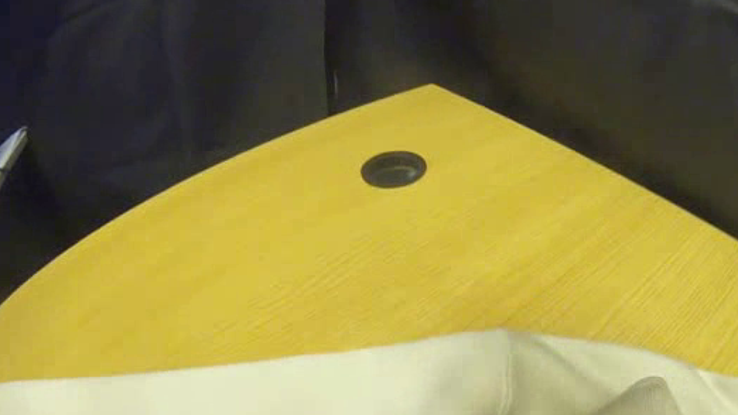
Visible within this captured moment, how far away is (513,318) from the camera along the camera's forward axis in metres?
0.24

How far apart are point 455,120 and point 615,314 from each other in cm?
30.4

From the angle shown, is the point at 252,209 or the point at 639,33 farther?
the point at 252,209

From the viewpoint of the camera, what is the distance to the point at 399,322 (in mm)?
258

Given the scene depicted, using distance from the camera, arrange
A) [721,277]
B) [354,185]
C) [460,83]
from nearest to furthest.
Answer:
[721,277] → [354,185] → [460,83]

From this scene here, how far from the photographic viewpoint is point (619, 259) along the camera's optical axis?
26.5 centimetres

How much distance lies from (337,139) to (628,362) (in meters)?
0.37

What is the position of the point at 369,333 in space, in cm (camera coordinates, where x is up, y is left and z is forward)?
(-8.1, 0.3, 25.6)

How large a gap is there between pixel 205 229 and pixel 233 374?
177 mm

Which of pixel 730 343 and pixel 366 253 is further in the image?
pixel 366 253

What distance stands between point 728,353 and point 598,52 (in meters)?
0.28

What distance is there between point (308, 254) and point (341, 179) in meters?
0.10

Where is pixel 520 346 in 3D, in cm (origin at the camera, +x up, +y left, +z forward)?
(-8.0, -7.4, 21.0)

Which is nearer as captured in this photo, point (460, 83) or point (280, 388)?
point (280, 388)

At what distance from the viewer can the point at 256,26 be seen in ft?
2.09

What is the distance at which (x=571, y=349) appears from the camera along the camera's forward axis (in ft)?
0.67

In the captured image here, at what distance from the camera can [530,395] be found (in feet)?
0.61

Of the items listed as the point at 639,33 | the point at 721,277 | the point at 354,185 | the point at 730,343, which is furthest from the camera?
the point at 354,185

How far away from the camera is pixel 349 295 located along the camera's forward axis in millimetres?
285

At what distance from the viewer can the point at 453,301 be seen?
263 millimetres

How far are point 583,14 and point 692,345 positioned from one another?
30.7 centimetres

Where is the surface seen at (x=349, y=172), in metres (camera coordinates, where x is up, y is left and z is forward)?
(0.035, 0.019, 0.412)

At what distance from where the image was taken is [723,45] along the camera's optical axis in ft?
0.73
